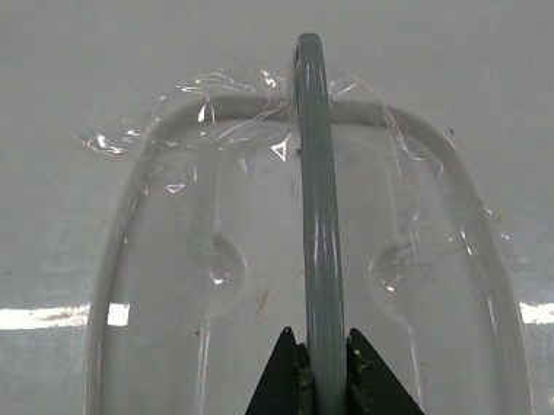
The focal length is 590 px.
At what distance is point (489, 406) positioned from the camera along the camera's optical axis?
12.2 centimetres

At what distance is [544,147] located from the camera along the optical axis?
0.171m

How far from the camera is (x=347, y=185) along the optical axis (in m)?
0.160

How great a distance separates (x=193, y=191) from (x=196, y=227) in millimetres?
12

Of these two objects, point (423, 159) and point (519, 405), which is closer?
point (519, 405)

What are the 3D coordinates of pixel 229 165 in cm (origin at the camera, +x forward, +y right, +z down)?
(16.2, -1.3, -1.2)

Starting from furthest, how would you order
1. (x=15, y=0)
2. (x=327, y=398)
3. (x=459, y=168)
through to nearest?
(x=15, y=0) > (x=459, y=168) > (x=327, y=398)

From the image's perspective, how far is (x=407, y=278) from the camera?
14.2 centimetres

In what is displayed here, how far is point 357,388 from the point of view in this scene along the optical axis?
0.262ft

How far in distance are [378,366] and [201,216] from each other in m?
0.077

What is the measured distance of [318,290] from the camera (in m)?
0.093

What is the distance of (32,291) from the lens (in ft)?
0.424

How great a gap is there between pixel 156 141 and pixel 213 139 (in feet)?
0.052

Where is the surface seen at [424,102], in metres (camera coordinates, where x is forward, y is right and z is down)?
(0.180, 0.045, -0.032)

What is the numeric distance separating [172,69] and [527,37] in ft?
0.403

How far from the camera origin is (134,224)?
0.146m

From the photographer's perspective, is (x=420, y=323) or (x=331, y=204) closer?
(x=331, y=204)

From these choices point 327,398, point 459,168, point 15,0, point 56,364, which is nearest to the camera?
point 327,398

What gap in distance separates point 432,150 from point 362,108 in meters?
0.025

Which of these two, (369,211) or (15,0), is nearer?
(369,211)

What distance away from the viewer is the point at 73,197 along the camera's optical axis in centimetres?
14.8

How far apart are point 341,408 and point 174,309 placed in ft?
0.199

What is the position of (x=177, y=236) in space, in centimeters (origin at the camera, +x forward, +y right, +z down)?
(14.5, -2.5, 0.7)
